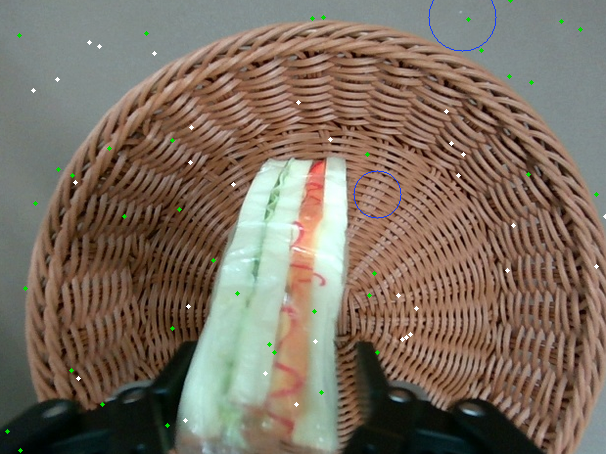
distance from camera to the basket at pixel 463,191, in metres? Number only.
0.228
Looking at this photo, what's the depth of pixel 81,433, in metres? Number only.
0.103
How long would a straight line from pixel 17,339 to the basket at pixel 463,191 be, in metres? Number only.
0.294
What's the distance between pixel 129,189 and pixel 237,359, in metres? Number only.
0.123
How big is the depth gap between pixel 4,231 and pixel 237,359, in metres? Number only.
0.115
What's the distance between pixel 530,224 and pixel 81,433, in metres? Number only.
0.219
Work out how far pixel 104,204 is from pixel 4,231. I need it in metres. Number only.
0.094
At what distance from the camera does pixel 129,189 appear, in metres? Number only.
0.202
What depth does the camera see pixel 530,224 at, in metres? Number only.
0.205
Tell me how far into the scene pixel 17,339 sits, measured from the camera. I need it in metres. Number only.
0.241
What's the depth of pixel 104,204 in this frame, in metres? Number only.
0.195
